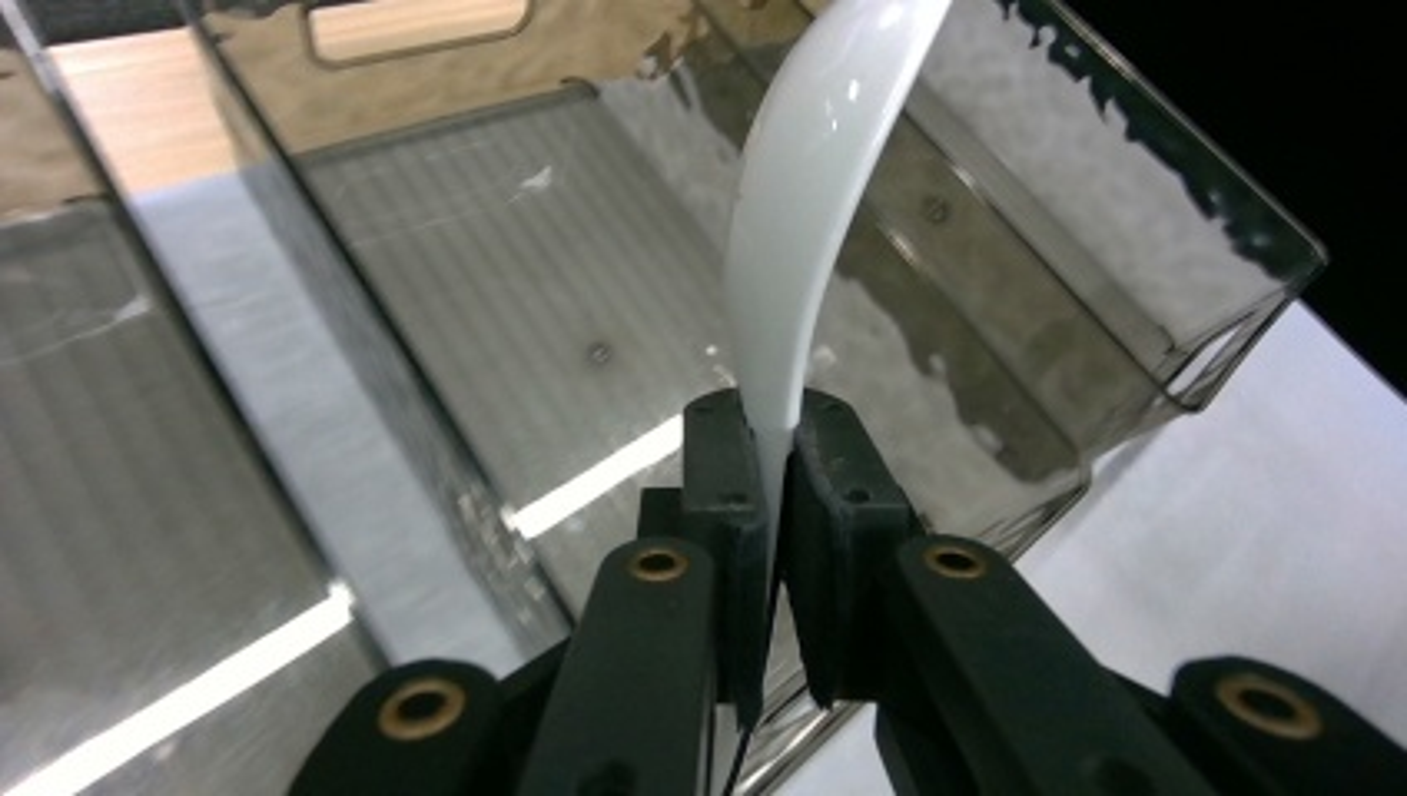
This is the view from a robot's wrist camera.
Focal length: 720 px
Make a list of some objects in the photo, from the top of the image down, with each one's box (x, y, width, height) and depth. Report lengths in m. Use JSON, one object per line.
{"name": "clear plastic container", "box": [186, 0, 1138, 610], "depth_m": 0.250}
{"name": "clear plastic container", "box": [0, 3, 382, 790], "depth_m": 0.187}

